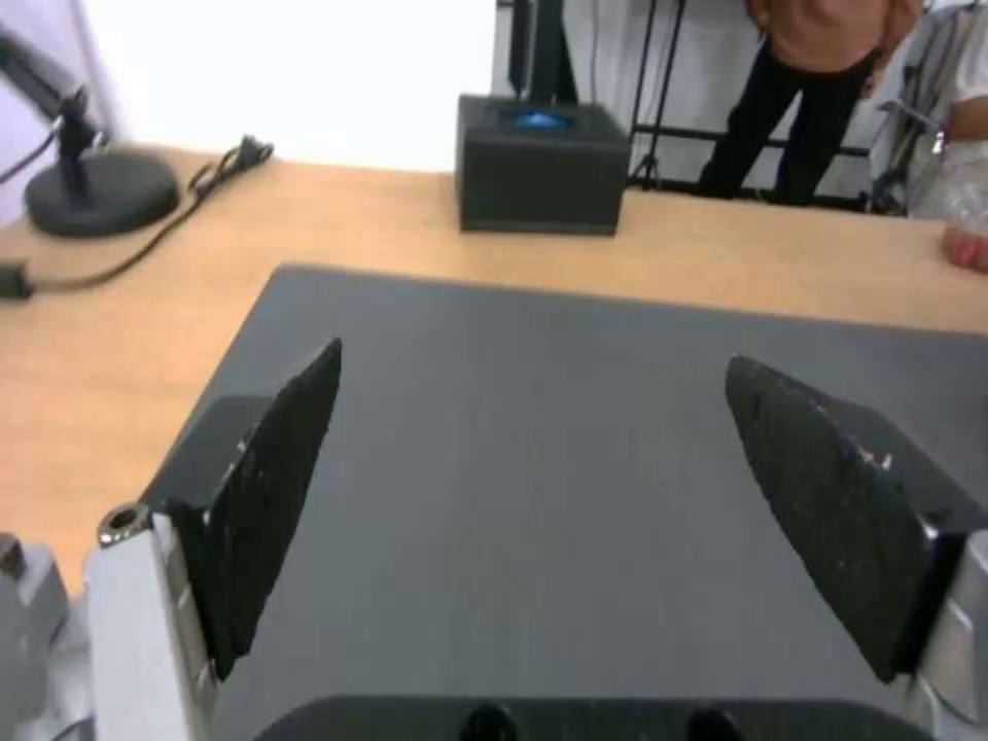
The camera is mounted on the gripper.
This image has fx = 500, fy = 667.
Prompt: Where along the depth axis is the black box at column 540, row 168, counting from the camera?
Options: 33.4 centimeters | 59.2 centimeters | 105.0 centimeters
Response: 59.2 centimeters

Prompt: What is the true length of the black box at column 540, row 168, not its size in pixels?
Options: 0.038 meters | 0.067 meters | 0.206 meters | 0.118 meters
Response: 0.206 meters

